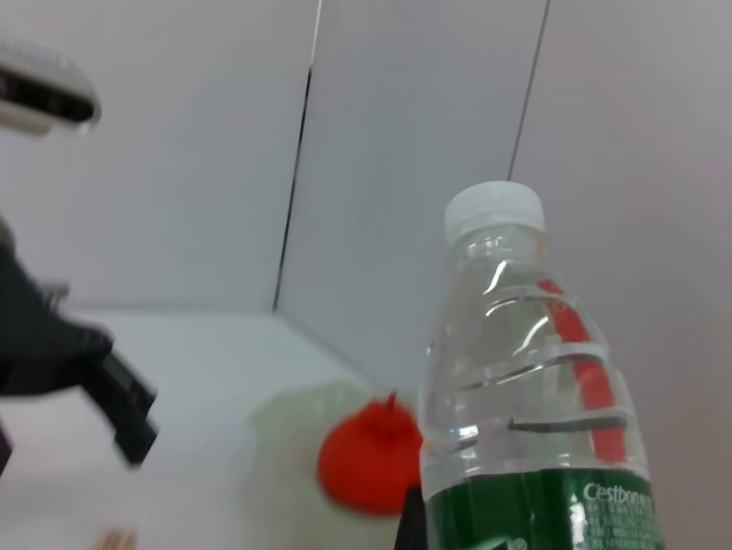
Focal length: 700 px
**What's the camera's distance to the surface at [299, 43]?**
Approx. 907 mm.

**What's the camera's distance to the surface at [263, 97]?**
Approx. 904 mm.

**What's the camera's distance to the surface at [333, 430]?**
Approx. 552 mm.

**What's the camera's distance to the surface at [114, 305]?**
Approx. 886 mm.

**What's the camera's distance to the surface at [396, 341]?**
Approx. 766 mm.

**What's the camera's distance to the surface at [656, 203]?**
Approx. 516 mm.

